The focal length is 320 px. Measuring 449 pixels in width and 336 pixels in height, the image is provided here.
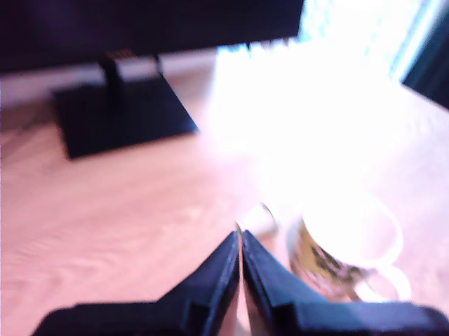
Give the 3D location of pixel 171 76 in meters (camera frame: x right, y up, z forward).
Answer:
(-0.094, 0.163, 0.567)

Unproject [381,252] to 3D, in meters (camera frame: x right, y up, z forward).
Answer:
(0.130, -0.070, 0.264)

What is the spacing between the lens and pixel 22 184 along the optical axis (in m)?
0.37

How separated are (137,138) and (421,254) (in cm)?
36.5

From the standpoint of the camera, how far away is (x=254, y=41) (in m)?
0.45

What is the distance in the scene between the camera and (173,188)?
1.259 feet

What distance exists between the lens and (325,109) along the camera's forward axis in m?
0.53

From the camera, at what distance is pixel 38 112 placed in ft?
1.52

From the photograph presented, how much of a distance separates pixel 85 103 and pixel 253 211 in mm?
302

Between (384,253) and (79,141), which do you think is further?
(79,141)

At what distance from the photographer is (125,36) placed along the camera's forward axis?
36.1 centimetres

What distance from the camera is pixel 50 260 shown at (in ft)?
1.01

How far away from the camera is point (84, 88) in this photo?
0.51m

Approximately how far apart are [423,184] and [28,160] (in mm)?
506

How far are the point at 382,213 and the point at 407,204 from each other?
13.8cm

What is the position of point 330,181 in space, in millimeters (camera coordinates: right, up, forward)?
(139, -18, 413)

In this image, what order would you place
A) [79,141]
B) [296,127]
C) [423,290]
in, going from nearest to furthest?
[423,290], [79,141], [296,127]

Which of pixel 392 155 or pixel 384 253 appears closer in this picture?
pixel 384 253

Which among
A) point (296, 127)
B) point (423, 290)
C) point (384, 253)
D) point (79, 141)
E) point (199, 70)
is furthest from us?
point (199, 70)

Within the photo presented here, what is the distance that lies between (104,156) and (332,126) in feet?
1.11

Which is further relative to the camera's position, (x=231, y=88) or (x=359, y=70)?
(x=359, y=70)

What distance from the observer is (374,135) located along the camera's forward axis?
49.1cm

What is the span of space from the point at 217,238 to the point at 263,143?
6.87 inches
